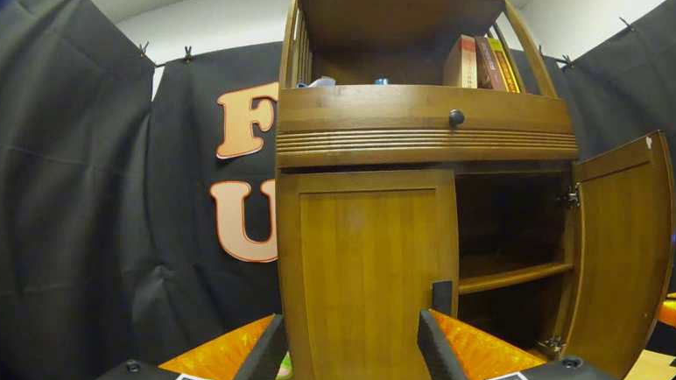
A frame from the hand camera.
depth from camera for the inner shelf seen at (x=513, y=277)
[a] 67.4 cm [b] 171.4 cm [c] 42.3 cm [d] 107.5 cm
c
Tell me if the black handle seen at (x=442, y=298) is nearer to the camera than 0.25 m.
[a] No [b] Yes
a
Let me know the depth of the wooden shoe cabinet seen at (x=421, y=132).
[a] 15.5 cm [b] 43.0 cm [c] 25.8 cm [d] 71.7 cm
b
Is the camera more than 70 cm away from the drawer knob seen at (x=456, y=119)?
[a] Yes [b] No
b
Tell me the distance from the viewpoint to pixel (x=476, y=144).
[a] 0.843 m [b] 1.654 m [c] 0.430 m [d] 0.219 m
c
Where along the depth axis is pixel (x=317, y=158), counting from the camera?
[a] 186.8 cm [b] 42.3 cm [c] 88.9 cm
b
